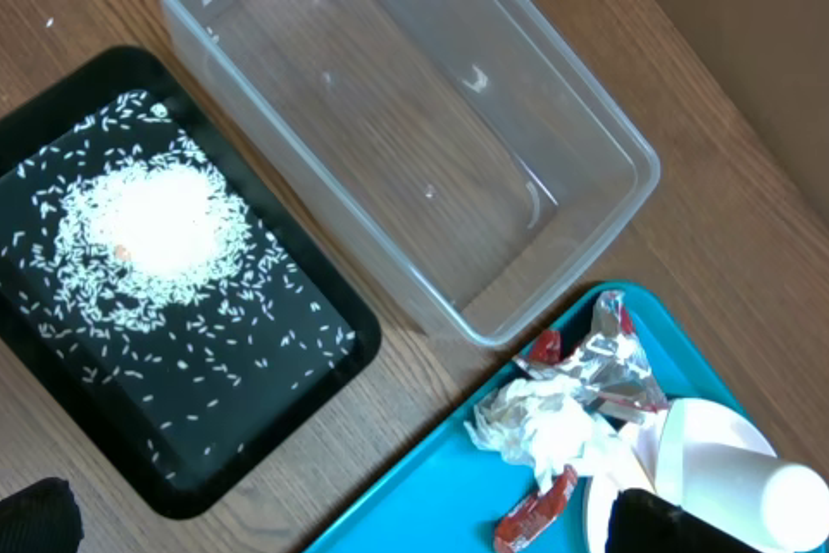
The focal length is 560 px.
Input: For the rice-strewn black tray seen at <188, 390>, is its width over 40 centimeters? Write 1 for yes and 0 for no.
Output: 0
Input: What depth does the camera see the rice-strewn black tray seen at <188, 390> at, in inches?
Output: Around 15.2 inches.
